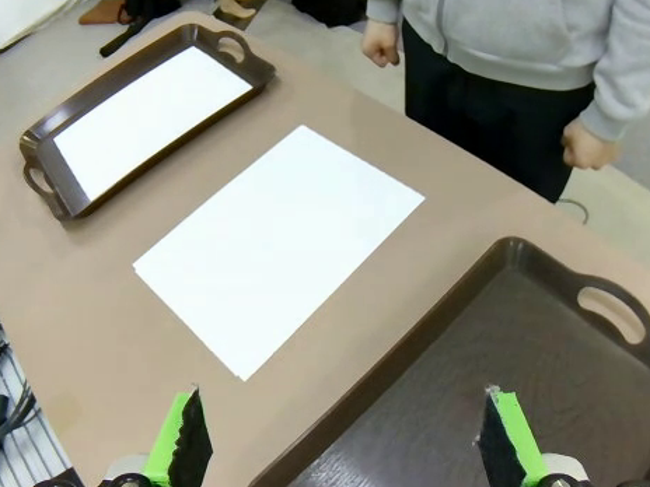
is there a loose sheet here yes
